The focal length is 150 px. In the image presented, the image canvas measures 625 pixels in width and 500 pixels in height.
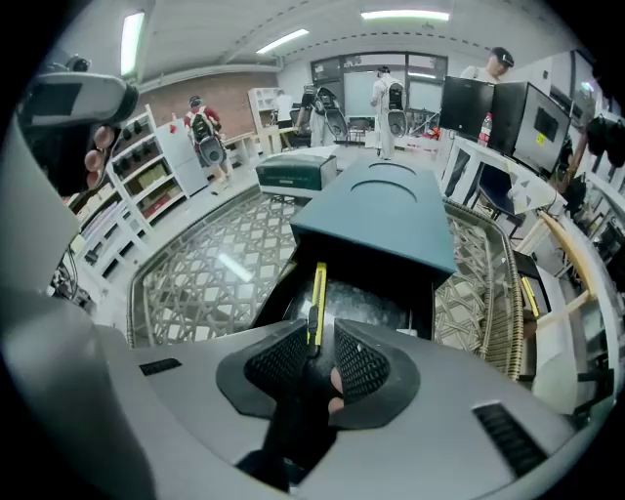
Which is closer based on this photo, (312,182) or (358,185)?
(358,185)

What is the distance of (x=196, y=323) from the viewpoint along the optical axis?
0.154 meters

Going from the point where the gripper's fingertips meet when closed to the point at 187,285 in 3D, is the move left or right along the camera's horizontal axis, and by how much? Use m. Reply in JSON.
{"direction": "left", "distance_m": 0.213}

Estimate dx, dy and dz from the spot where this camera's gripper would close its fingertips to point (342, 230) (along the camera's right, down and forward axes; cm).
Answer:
(2.9, -6.8, 2.3)

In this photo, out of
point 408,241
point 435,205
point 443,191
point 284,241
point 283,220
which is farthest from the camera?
point 443,191

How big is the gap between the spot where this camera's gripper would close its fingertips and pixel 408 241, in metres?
0.103

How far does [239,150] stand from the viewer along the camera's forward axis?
3.020m

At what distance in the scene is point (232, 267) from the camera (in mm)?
216

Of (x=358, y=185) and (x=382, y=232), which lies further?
(x=358, y=185)

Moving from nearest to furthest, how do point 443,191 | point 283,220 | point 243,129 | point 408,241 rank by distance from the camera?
point 408,241 → point 283,220 → point 443,191 → point 243,129

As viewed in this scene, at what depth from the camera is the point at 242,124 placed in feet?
9.803

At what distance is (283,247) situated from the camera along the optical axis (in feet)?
0.767

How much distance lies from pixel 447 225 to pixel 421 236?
0.134 feet

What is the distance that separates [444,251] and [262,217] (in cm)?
30.5

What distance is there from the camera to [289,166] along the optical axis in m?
0.259

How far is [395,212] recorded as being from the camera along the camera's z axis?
142mm

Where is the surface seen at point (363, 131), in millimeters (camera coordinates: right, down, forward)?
(1172, -2969, 3083)

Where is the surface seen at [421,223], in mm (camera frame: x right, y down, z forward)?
(102, -25, 127)

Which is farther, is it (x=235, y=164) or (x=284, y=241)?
(x=235, y=164)

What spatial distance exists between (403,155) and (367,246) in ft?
12.007

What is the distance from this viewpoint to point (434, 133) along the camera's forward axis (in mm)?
2296

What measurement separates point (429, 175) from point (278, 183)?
0.942ft

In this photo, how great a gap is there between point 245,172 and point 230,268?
3320 millimetres

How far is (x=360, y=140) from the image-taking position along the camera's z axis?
3.276m

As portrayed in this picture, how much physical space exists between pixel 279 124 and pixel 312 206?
464.4cm

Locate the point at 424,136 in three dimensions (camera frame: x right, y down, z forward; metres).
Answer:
(2.476, -2.600, 2.477)
